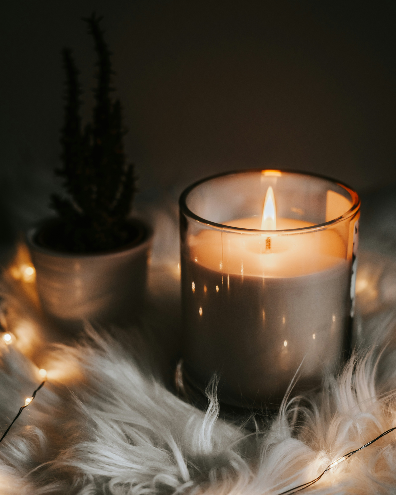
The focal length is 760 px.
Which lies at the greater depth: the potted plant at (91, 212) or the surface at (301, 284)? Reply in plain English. Of the potted plant at (91, 212) and the surface at (301, 284), the more remote from the camera is the potted plant at (91, 212).
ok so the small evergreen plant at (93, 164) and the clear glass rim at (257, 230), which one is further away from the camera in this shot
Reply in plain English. Of the small evergreen plant at (93, 164) and the clear glass rim at (257, 230), the one farther from the camera is the small evergreen plant.
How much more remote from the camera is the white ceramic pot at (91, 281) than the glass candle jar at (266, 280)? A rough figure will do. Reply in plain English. The distance from the camera to the white ceramic pot at (91, 281) exceeds that to the glass candle jar at (266, 280) by 0.09 metres.
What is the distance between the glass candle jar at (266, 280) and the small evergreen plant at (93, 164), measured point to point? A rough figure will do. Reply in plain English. The vector from the glass candle jar at (266, 280) to the small evergreen plant at (93, 164) has a length of 0.14 metres.
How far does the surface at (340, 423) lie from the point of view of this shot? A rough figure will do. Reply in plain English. The surface at (340, 423) has a depth from the camera of 0.32 metres.
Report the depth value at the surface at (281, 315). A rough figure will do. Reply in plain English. By my estimate, the surface at (281, 315) is 0.32 metres from the camera.
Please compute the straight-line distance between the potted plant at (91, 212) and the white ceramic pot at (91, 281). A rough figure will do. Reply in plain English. The 3D distance between the potted plant at (91, 212) and the white ceramic pot at (91, 281) comes to 0.04 metres.
